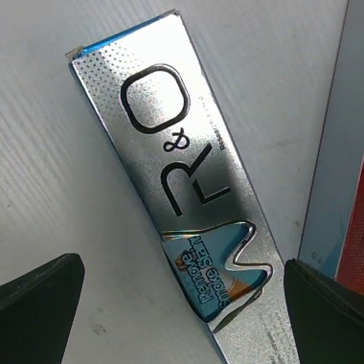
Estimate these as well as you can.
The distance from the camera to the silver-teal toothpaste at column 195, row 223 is seventeen centimetres.
